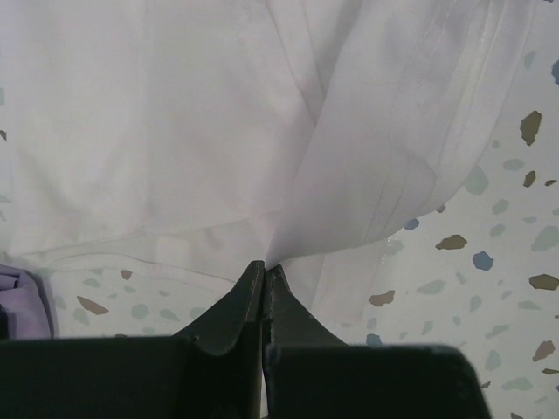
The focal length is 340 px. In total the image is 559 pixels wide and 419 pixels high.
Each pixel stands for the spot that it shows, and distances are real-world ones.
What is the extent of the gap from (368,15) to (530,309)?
22.6 centimetres

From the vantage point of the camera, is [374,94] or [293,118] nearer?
[374,94]

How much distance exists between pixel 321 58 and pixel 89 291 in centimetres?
25.0

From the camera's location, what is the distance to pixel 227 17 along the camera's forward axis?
0.188 metres

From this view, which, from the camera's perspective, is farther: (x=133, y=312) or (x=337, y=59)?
(x=133, y=312)

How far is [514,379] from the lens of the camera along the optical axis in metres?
0.265

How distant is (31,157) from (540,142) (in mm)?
328

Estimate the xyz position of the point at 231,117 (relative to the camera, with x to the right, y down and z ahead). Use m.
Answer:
(-0.033, -0.058, 0.210)

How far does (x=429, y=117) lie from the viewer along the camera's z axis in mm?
176

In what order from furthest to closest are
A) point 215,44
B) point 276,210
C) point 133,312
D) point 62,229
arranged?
point 133,312
point 62,229
point 276,210
point 215,44

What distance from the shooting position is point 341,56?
17.7 cm

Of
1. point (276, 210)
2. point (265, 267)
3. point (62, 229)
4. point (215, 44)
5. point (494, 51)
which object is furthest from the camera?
point (62, 229)

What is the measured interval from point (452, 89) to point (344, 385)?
0.590ft

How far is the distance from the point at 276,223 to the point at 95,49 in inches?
6.07

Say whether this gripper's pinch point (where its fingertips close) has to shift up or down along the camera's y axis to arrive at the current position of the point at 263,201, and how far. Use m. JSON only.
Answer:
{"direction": "up", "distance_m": 0.032}

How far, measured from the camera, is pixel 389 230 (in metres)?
0.199

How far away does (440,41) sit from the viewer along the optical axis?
0.551 ft

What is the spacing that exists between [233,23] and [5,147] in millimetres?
181

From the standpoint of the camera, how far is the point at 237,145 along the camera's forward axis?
0.709 feet

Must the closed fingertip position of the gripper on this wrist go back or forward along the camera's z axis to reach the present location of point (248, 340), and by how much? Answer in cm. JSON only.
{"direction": "back", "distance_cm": 7.6}

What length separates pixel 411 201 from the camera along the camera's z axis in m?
0.190

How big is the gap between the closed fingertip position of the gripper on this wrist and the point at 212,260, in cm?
11.3

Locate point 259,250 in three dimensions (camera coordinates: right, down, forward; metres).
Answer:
(-0.018, 0.027, 0.244)

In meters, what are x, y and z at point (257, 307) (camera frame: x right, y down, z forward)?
(-0.008, 0.026, 0.093)

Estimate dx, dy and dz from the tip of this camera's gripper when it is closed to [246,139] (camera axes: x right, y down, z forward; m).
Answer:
(-0.016, -0.070, 0.066)

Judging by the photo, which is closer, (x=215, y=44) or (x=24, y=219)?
(x=215, y=44)

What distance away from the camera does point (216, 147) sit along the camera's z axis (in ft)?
0.715
